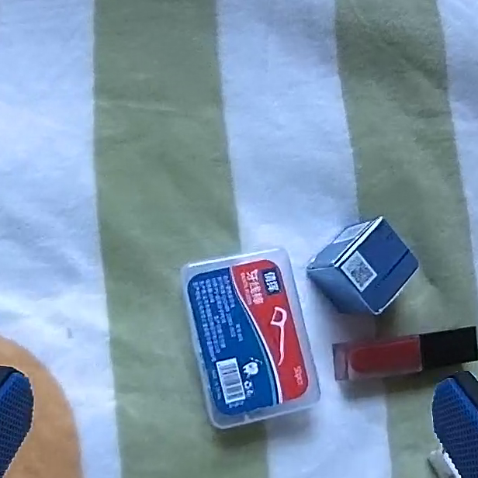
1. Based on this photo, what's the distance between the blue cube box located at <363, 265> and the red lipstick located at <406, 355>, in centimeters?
The straight-line distance between the blue cube box located at <363, 265> and the red lipstick located at <406, 355> is 5.5 cm.
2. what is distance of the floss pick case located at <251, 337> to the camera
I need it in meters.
Relative to the camera, the floss pick case located at <251, 337> sits at a depth of 0.207 m.
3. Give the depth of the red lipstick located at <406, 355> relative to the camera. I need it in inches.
Looking through the camera, the red lipstick located at <406, 355> is about 9.0 in away.
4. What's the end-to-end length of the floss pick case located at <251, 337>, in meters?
The longest side of the floss pick case located at <251, 337> is approximately 0.075 m.
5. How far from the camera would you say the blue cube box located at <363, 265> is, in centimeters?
The range from the camera to the blue cube box located at <363, 265> is 21.7 cm.
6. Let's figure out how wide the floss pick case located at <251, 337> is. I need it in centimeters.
A grasp on the floss pick case located at <251, 337> requires a jaw opening of about 5.0 cm.
